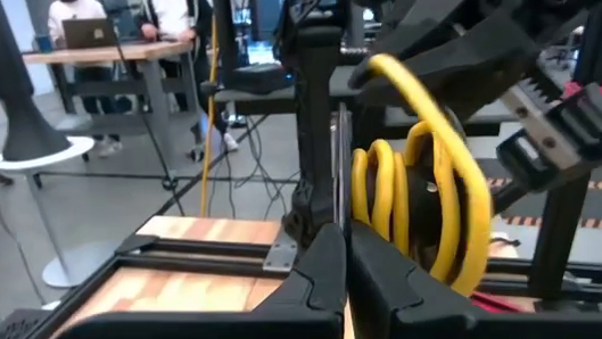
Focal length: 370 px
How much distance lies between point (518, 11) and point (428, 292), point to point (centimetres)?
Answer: 17.2 cm
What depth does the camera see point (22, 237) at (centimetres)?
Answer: 216.3 cm
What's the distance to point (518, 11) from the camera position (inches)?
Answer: 7.0 in
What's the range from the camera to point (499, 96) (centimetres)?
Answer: 18.2 cm
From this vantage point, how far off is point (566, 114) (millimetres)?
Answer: 181 mm
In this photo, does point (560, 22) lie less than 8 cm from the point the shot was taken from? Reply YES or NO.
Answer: NO
